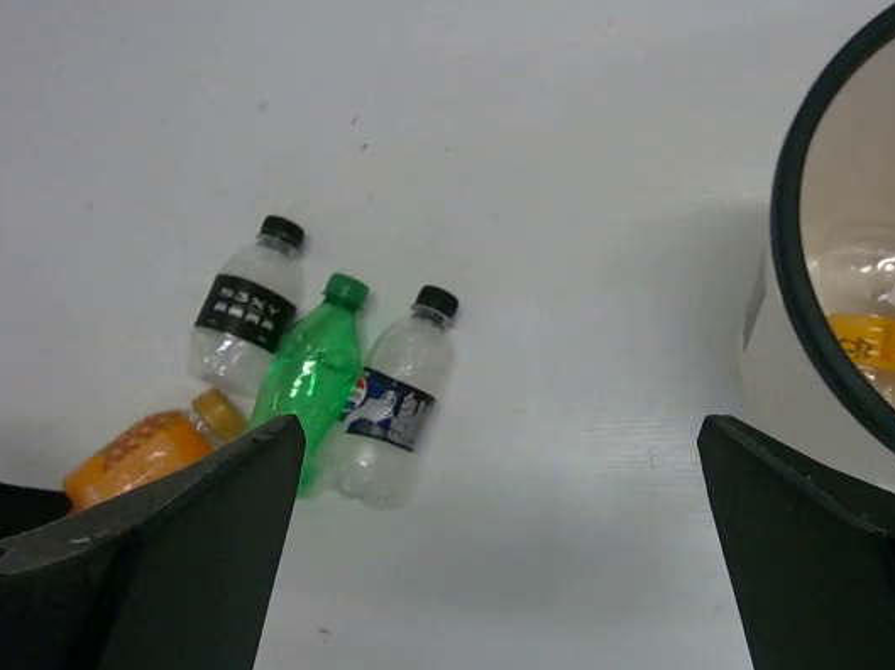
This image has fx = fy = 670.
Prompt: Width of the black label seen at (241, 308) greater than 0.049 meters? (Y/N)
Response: N

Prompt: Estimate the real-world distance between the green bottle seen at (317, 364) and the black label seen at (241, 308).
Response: Roughly 0.068 meters

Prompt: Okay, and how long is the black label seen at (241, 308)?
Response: Roughly 0.059 meters

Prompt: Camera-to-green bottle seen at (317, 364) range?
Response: Roughly 0.467 meters

